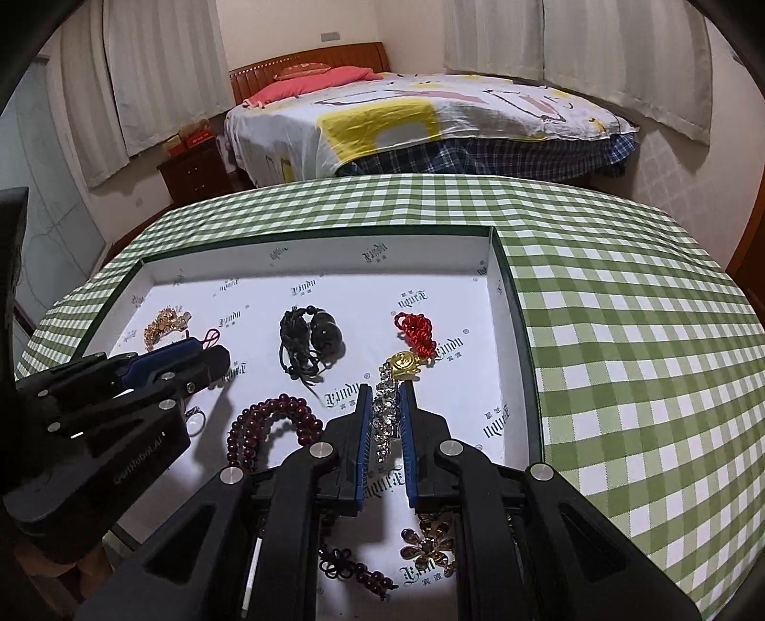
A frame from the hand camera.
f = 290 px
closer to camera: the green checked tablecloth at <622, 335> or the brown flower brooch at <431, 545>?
The brown flower brooch
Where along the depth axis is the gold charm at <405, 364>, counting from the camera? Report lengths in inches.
Around 5.7 in
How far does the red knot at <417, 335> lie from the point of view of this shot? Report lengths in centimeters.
Around 14.9 cm
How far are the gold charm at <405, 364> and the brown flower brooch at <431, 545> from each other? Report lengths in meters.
Around 0.087 m
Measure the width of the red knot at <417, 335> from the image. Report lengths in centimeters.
Around 1.6 cm
